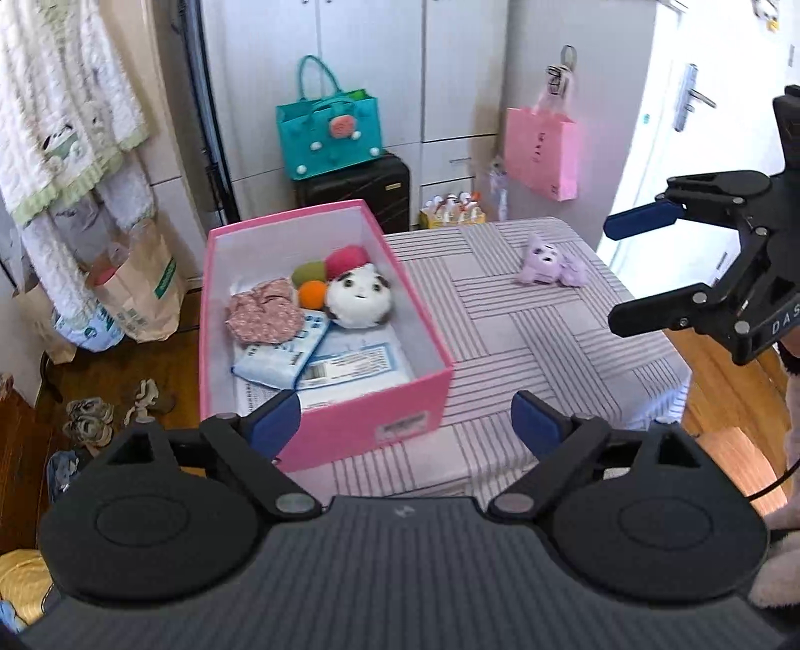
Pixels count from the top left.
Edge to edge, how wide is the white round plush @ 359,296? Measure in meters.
0.072
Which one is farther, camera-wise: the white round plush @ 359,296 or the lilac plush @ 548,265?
lilac plush
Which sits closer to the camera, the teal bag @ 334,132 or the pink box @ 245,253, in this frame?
pink box
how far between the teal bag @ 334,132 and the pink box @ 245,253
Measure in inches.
24.7
